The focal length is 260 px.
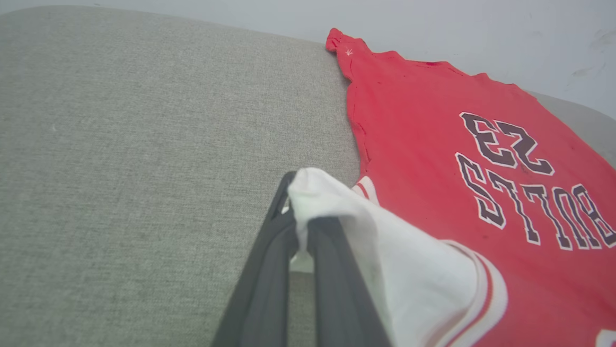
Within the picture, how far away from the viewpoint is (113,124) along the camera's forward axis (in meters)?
0.180

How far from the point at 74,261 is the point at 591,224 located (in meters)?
0.381

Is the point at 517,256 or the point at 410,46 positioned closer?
the point at 517,256

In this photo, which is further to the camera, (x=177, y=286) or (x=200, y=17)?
(x=200, y=17)

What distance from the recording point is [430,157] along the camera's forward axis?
226mm

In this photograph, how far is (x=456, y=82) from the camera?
35.7 centimetres

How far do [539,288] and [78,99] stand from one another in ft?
1.157

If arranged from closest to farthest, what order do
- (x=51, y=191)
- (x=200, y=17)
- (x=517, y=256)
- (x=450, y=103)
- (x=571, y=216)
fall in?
(x=51, y=191) < (x=517, y=256) < (x=571, y=216) < (x=450, y=103) < (x=200, y=17)

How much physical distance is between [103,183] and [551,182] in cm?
37.1

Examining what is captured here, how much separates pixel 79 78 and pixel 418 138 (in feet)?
0.985

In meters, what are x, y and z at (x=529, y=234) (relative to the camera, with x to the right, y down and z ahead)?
(0.169, 0.047, 0.192)

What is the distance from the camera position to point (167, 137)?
0.182 metres

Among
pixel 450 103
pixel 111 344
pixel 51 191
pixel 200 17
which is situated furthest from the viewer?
pixel 200 17

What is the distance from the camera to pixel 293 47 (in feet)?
1.084

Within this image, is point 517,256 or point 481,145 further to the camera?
point 481,145

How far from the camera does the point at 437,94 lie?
31.3 cm

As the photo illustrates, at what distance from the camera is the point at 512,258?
0.174 meters

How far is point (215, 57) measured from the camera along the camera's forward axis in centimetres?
26.6

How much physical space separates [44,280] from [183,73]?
186 mm

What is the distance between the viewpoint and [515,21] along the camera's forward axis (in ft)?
1.684

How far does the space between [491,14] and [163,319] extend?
0.712m

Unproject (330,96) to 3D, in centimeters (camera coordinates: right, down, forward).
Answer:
(2.2, -7.7, 25.7)

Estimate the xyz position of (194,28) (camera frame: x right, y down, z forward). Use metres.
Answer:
(-0.144, -0.184, 0.315)
